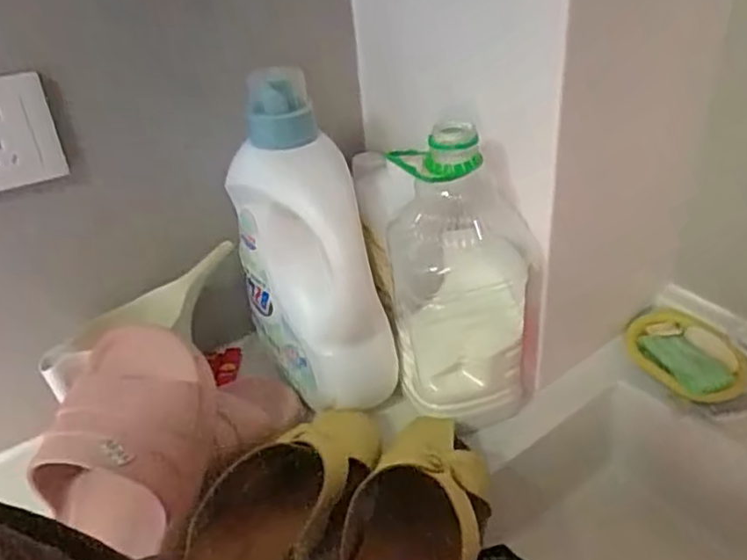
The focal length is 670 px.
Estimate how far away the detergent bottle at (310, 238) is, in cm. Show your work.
Endpoints: (260, 68), (348, 409)
Actual size ≈ 32.2 cm
Size in pixels = √((348 - 260)² + (409 - 68)²) = 352 px
Depth = focal length · actual size / size in pixels = 670 · 32.2 / 352 = 61.3 cm
